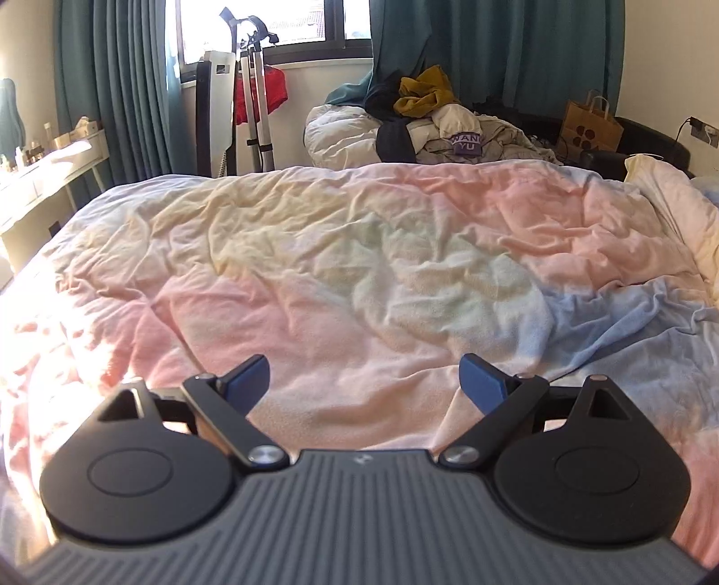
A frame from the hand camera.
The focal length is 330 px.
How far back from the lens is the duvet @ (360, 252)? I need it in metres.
0.394 m

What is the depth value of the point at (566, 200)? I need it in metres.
0.487 m

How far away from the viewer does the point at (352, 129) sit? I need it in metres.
1.082 m

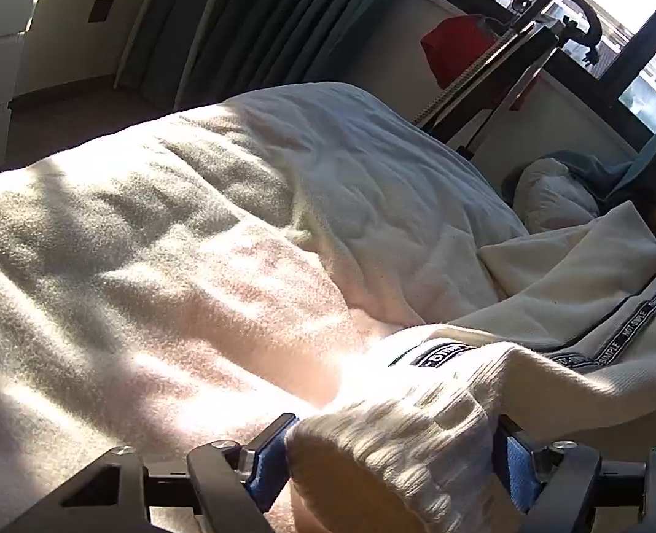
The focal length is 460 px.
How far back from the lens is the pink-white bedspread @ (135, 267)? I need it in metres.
0.201 m

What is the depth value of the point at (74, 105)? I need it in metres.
1.443 m

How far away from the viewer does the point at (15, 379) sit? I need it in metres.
0.128 m

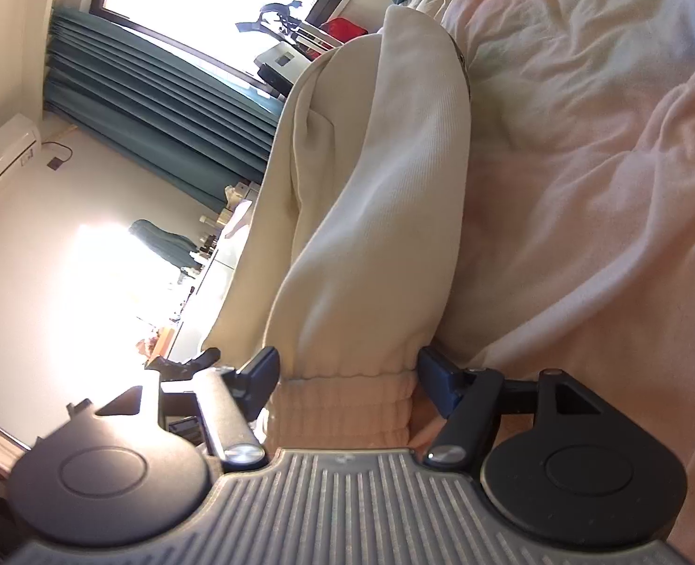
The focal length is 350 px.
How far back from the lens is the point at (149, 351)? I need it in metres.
1.295 m

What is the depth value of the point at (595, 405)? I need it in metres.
0.064 m

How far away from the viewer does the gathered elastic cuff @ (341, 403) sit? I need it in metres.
0.136 m

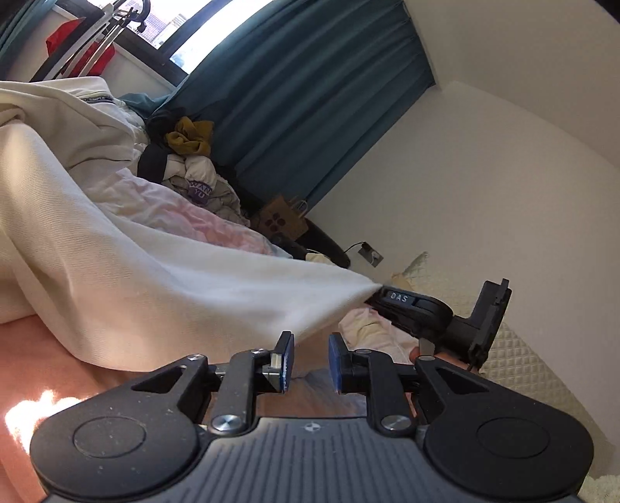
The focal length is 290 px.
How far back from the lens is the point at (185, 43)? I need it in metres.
1.144 m

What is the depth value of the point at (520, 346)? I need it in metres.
1.170 m

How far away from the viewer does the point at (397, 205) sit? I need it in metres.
1.926 m

